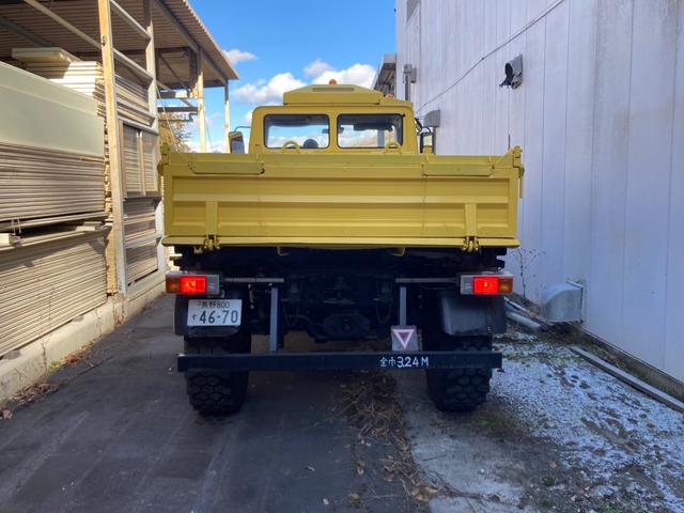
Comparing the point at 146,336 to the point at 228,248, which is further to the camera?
the point at 146,336

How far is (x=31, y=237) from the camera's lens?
5254 mm

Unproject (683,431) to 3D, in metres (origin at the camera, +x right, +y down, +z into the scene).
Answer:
(2.38, 1.22, 3.85)

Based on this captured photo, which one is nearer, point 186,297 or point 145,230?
point 186,297

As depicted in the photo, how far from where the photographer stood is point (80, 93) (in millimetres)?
6547

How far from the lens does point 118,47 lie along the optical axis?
36.3 feet

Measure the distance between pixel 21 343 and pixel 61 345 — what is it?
20.3 inches

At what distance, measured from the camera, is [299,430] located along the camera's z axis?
4.10 m

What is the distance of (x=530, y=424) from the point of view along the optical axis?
161 inches

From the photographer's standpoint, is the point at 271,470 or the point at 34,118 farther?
the point at 34,118

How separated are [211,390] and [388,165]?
2112 millimetres

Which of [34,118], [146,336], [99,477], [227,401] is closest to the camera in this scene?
[99,477]

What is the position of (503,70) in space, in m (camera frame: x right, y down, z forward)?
(2.32, -2.68, 7.95)

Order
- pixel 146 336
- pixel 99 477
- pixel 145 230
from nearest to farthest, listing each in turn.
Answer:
1. pixel 99 477
2. pixel 146 336
3. pixel 145 230

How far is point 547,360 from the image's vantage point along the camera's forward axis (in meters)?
5.40

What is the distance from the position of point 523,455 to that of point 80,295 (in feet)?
16.7

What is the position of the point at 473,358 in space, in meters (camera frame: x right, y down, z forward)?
(0.87, 0.68, 3.67)

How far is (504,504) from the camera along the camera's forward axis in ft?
10.1

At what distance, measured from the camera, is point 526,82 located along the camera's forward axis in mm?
7129

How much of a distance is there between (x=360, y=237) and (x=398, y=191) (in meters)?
0.39

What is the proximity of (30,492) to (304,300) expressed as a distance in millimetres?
2044

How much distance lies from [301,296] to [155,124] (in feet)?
21.2

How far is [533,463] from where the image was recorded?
11.6 feet
